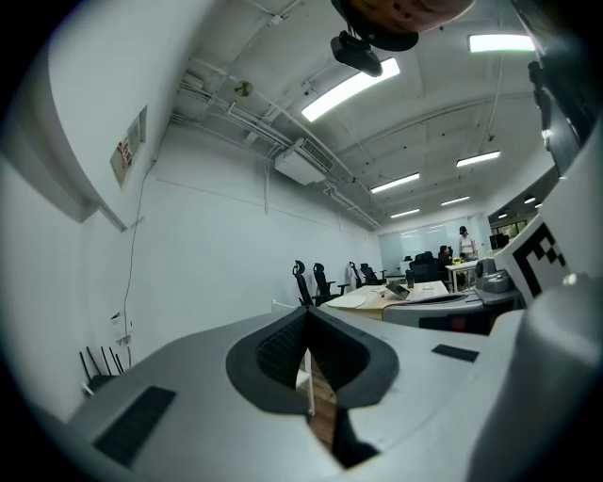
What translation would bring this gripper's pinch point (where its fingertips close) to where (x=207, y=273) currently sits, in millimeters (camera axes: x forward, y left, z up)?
(1316, 1103, -335)

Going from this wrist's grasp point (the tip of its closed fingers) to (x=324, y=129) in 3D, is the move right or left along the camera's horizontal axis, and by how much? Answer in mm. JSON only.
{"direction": "right", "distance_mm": 342}

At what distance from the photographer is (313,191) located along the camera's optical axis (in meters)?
3.300

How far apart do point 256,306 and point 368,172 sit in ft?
13.384

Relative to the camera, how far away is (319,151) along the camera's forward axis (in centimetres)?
209.1

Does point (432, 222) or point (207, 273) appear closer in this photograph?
point (207, 273)

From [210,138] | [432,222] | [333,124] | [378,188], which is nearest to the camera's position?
[210,138]

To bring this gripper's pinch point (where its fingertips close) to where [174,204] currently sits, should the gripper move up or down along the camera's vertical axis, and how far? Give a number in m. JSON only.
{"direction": "up", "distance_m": 0.443}

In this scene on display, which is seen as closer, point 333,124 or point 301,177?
point 333,124

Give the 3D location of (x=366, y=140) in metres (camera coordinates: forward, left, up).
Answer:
(2.218, -1.180, 1.851)

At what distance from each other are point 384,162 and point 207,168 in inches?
150.09

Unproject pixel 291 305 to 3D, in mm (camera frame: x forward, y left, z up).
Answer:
(2228, 200, -1095)

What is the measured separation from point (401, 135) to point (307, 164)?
215.7 cm

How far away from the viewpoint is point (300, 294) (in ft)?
7.923

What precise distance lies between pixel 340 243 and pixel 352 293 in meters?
2.488

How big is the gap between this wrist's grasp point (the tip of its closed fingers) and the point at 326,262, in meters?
3.152

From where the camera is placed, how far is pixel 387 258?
19.132ft

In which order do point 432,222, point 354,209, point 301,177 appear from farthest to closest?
point 432,222, point 354,209, point 301,177

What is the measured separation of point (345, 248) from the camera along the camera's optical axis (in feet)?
13.174

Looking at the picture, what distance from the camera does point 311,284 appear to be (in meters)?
2.685

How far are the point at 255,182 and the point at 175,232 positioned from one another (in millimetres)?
1379

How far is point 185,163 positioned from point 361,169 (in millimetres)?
3771

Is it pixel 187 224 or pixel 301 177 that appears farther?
pixel 301 177

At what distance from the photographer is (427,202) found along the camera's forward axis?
484.6 cm

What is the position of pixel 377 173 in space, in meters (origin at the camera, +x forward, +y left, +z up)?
(3.557, -2.080, 1.868)

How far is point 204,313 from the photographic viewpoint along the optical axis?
1298mm

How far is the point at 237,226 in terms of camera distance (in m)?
1.811
